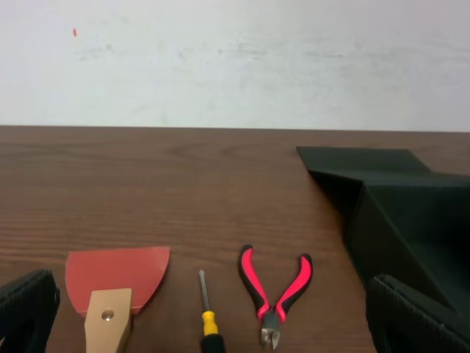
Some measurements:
**In a horizontally flipped copy of this photo, which side of the black-and-yellow screwdriver seen at [207, 316] would the wooden handle seen at [107, 329] be on: left or right?**
right

**To wedge a folded napkin into the gap between the wooden handle seen at [107, 329] and the black-and-yellow screwdriver seen at [207, 316], which side of the wooden handle seen at [107, 329] should it go against, from the camera's view: right or left?**
right

